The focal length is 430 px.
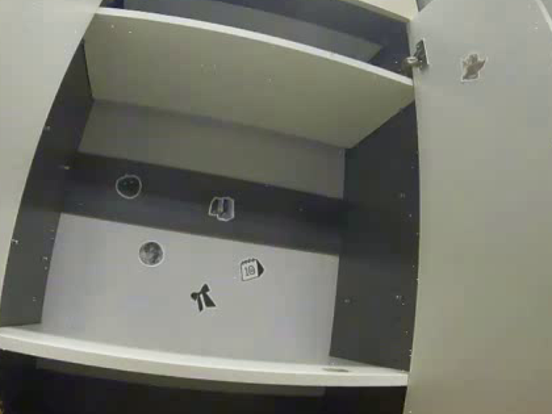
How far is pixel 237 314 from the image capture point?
0.649 meters

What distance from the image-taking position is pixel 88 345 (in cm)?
39.3

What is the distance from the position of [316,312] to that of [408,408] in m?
0.292

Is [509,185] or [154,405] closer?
[509,185]

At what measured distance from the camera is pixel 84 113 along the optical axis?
0.624 m

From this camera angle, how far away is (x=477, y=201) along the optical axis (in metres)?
0.409

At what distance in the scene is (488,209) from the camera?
0.391 meters

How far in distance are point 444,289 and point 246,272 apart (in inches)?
13.28

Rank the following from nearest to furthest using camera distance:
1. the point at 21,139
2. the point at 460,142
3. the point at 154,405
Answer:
1. the point at 21,139
2. the point at 460,142
3. the point at 154,405

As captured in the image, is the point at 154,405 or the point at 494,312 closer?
the point at 494,312

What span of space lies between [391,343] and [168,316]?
0.337 meters

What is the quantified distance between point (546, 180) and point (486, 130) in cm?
11.2

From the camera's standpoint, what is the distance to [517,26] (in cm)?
37.4

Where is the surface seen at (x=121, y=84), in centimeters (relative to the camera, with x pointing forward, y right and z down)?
(62.2, -24.4, -23.0)

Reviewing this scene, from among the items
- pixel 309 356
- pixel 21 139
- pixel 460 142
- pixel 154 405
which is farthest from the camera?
pixel 309 356

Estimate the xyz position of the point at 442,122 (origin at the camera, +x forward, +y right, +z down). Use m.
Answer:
(0.494, 0.209, -0.124)

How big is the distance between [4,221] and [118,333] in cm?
34.2

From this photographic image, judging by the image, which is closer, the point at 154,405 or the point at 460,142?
the point at 460,142

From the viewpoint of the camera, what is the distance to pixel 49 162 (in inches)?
19.15

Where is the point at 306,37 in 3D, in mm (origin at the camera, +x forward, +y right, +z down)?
(703, 59, -349)

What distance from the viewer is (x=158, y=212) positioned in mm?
648

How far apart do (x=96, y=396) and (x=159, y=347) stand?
13.6 cm

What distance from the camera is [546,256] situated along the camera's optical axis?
12.04 inches
